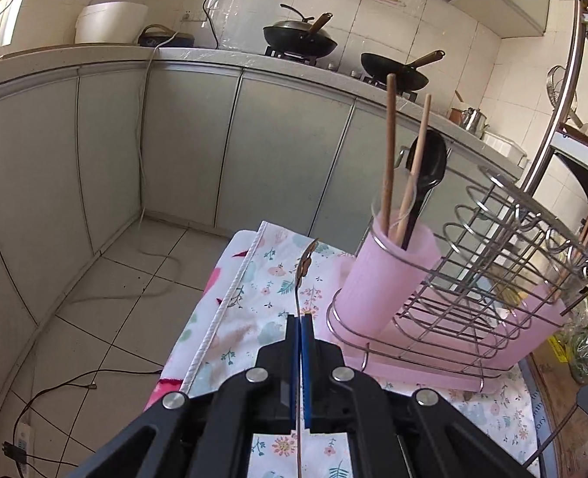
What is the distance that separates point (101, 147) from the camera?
66.4 centimetres

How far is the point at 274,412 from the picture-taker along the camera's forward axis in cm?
6.9

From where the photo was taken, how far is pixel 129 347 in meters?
0.629

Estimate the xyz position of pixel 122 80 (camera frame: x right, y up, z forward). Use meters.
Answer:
(-0.557, 0.527, 0.625)

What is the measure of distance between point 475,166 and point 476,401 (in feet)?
2.954

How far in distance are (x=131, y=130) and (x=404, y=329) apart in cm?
104.1

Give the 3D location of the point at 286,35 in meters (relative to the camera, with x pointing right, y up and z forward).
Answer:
(-0.032, 0.794, 0.819)

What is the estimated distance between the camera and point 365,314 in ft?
0.727

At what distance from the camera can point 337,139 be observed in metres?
0.865

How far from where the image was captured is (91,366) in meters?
0.530

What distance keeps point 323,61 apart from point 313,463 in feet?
4.898

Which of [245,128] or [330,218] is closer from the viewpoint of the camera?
[245,128]

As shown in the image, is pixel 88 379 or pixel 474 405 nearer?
pixel 474 405

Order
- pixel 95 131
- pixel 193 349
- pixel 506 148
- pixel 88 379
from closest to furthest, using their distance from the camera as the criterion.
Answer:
pixel 193 349 → pixel 88 379 → pixel 95 131 → pixel 506 148

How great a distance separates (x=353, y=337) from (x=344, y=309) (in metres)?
0.033

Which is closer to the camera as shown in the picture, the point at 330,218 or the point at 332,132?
the point at 332,132

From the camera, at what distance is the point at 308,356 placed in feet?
0.322

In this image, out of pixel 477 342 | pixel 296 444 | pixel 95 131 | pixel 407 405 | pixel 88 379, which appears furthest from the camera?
pixel 95 131

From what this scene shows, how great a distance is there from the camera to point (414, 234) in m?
0.200

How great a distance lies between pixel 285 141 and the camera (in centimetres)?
88.5

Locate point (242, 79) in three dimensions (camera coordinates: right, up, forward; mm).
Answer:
(-171, 533, 771)

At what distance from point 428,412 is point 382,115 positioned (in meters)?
0.911

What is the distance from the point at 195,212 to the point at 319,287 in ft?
2.844
